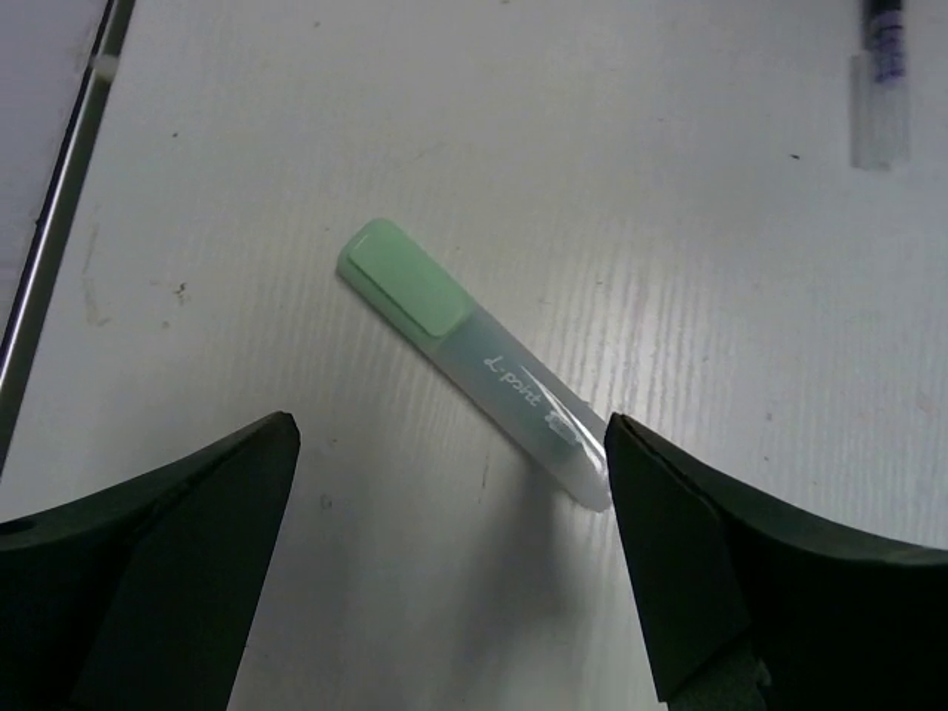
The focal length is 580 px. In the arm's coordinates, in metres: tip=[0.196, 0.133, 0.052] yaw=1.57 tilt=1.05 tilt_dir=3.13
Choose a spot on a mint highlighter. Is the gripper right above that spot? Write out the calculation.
Mint highlighter: at (382, 265)
Where the gripper would land: (451, 435)
Offset right in the image ≈ -0.022 m
Offset up in the image ≈ 0.052 m
Image right, in the arm's axes = (cos(yaw), sin(yaw)) = (cos(1.57), sin(1.57)) = (0.001, 1.000)
Image up, in the arm's axes = (-sin(yaw), cos(yaw)) = (-1.000, 0.001)
Move = offset right × image right + offset up × image up = -0.022 × (0.001, 1.000) + 0.052 × (-1.000, 0.001) = (-0.052, -0.022) m
New position = tip + move = (0.196, 0.133) + (-0.052, -0.022) = (0.144, 0.111) m
Length of the move = √((-0.052)² + (-0.022)²) = 0.056 m
Lined up (within 0.02 m)? 0.056 ≥ 0.02, so no
